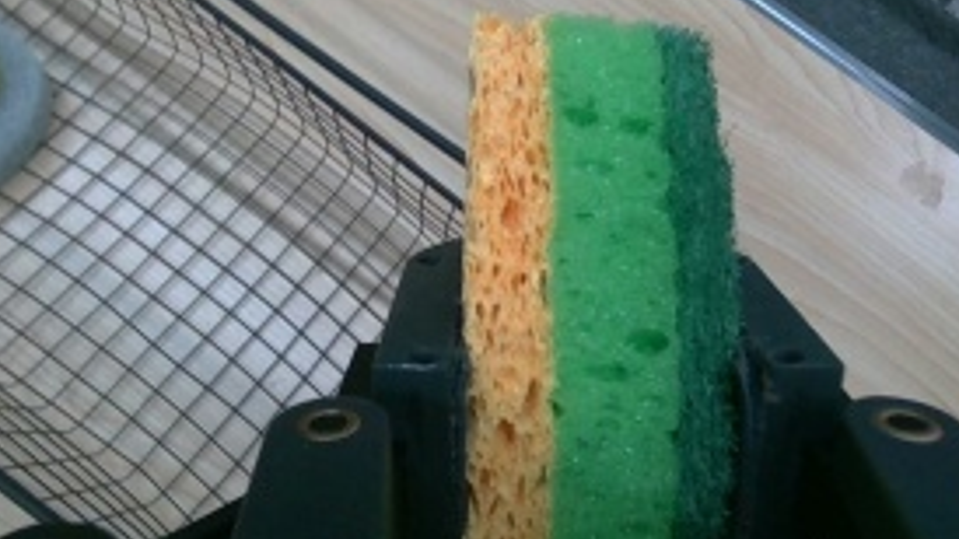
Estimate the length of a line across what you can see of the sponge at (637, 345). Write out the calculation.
Real size ~ 2.7 cm
Endpoints: (467, 341), (733, 348)
Size in the image = sqrt((733 - 467)**2 + (348 - 341)**2) = 266 px
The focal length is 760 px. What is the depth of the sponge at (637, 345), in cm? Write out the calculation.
Depth = focal length * real size / size in the image = 760 * 2.7 / 266 = 7.7 cm
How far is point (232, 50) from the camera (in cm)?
33.0
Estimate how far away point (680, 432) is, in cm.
7.4
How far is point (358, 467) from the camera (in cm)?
6.5
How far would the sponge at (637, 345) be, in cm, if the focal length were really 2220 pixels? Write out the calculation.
Depth = focal length * real size / size in the image = 2220 * 2.7 / 266 = 22.5 cm
